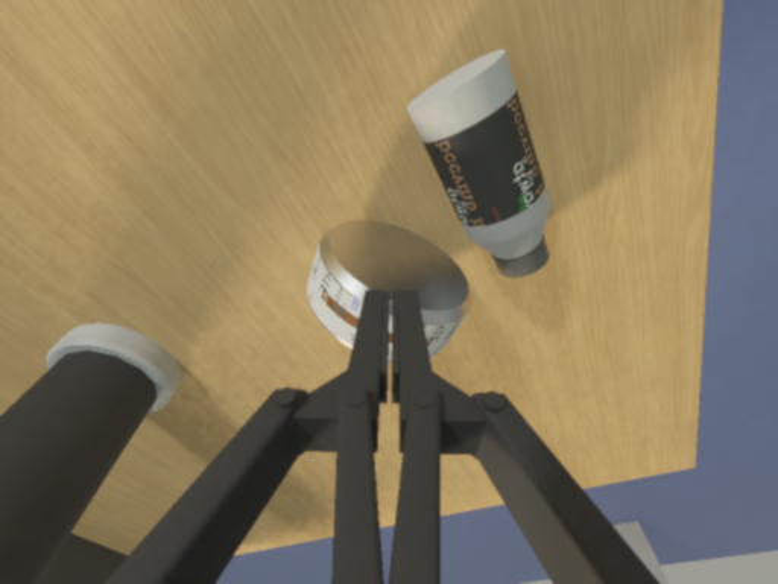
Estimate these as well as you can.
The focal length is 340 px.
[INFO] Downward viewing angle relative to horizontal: 54°
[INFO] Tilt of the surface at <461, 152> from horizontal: 25°
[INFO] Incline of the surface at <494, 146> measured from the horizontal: 10°
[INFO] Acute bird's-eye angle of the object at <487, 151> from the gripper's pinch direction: 60°
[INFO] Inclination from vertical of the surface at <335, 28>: 90°
